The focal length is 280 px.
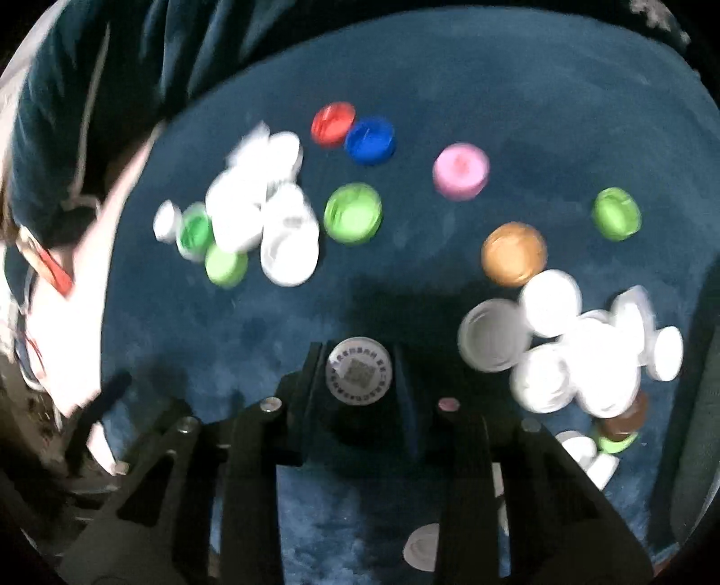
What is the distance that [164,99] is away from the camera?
248 mm

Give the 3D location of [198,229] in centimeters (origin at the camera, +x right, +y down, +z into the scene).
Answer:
(-11.1, -4.0, 16.9)

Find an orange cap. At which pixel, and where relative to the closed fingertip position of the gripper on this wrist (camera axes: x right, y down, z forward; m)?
[514,254], offset (0.076, -0.052, -0.012)

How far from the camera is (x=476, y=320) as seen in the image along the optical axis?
0.12 metres

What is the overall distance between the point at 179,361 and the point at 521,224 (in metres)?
0.24

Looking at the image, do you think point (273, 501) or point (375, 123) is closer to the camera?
point (273, 501)

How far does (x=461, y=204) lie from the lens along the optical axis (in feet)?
0.46

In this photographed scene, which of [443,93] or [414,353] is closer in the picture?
[414,353]

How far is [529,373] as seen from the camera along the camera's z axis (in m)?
0.10

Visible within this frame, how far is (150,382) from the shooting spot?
179 millimetres

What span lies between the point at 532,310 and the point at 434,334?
0.05 meters

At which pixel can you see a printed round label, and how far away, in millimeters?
(359, 371), 113 millimeters

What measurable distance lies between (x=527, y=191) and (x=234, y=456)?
180 millimetres

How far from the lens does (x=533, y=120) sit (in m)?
0.14

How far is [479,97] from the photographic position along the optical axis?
15.3 centimetres

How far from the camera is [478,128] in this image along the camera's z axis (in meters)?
0.15

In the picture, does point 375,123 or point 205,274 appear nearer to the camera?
point 375,123

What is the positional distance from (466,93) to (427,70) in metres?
0.04

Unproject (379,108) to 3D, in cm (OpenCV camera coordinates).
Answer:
(1.7, -13.2, 17.4)
